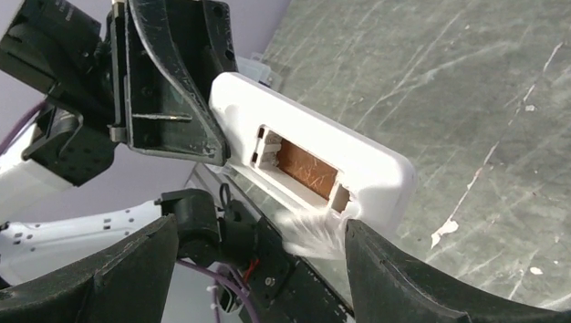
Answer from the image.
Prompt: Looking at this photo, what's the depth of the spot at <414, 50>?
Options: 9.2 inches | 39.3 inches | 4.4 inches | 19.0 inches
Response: 19.0 inches

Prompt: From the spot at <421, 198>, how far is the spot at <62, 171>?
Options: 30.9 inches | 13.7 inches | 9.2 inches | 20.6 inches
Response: 13.7 inches

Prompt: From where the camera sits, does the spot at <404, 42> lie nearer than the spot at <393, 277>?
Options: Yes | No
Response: No

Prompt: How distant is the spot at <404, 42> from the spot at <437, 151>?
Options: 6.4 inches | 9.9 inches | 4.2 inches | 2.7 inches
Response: 6.4 inches

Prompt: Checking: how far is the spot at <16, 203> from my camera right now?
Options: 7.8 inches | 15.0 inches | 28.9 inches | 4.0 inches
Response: 15.0 inches

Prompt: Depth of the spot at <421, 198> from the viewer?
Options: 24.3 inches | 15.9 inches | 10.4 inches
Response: 15.9 inches

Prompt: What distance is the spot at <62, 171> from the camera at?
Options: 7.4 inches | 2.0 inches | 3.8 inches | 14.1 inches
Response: 14.1 inches

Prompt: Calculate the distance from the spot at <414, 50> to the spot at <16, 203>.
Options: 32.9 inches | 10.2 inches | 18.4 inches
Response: 18.4 inches

